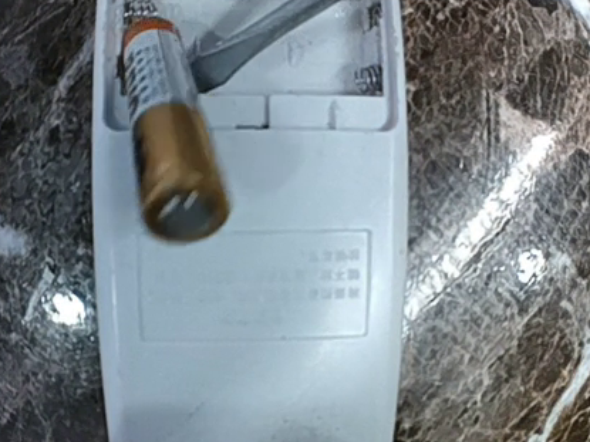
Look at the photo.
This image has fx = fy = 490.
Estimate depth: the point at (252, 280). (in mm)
77 mm
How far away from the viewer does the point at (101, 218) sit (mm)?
75 mm
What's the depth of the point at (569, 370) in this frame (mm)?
104 mm
